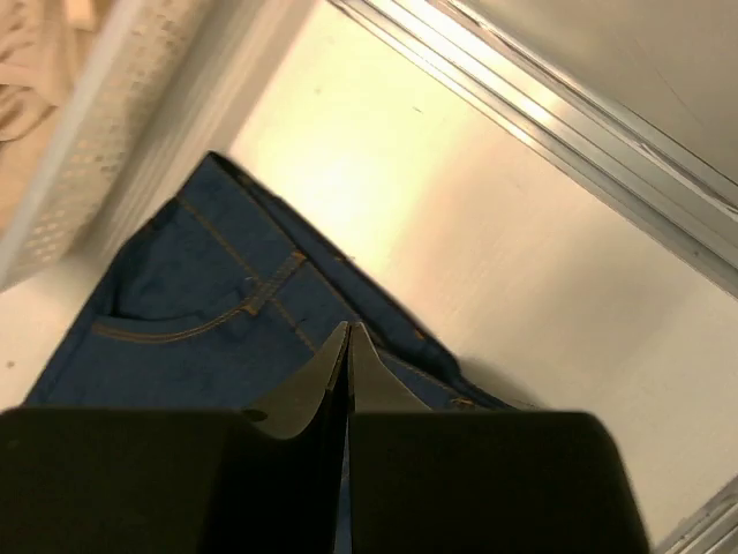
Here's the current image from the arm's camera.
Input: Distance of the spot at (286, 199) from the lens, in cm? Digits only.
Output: 32.3
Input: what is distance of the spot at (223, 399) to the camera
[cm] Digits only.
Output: 35.2
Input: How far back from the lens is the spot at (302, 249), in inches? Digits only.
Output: 12.8
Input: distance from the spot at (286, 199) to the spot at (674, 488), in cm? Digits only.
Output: 33.3
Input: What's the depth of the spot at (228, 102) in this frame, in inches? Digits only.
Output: 12.6
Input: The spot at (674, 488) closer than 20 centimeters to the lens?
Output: no
